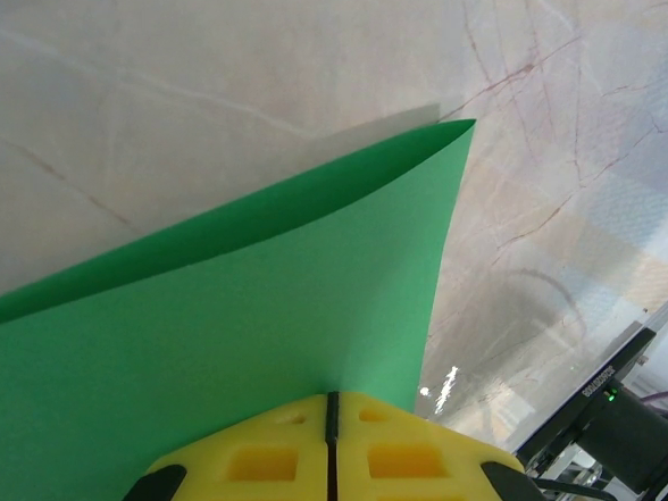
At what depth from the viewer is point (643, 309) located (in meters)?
0.339

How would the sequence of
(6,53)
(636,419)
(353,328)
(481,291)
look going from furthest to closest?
(636,419) → (481,291) → (353,328) → (6,53)

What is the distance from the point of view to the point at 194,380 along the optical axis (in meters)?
0.062

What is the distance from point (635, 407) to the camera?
362 mm

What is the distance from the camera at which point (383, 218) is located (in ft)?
0.227

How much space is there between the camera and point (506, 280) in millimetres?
122

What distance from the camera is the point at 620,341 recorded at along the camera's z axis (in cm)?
35.9

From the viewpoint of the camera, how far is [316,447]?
6.8cm

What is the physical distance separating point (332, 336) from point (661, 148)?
5.34 inches

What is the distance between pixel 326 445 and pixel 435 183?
1.77 inches

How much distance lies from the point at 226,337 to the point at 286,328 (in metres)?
0.011

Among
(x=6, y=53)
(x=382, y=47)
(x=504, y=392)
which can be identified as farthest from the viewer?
(x=504, y=392)

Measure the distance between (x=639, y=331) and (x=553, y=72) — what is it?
41.1 cm

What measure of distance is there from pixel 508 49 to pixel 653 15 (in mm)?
49

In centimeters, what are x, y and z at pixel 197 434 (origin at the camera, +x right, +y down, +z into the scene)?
(-2.1, 2.9, 6.9)

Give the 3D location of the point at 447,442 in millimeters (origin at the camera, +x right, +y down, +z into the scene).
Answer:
(17, 30, 69)

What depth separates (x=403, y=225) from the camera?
74 millimetres

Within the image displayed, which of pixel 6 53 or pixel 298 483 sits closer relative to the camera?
pixel 6 53

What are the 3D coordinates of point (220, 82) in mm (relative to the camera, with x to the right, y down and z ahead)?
(-11, -16, 43)

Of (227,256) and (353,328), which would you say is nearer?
(227,256)

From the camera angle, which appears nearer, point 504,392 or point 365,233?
point 365,233

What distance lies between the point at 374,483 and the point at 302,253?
3.2 cm

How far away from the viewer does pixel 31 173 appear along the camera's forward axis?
37 millimetres
